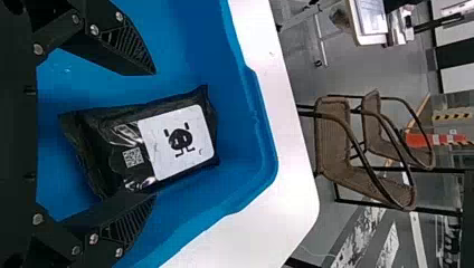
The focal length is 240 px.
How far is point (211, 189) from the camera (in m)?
0.235
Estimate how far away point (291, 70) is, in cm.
183.8
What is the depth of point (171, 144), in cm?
21.6
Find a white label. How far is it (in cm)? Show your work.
Location: (174, 131)
Opposite edges: (168, 113), (187, 168)
Apparent span = √((187 - 168)² + (168 - 113)²) = 58 px
Physical span ≈ 5.3 cm
Depth = focal length × physical span / apparent span = 240 × 5.3 / 58 = 21.9 cm
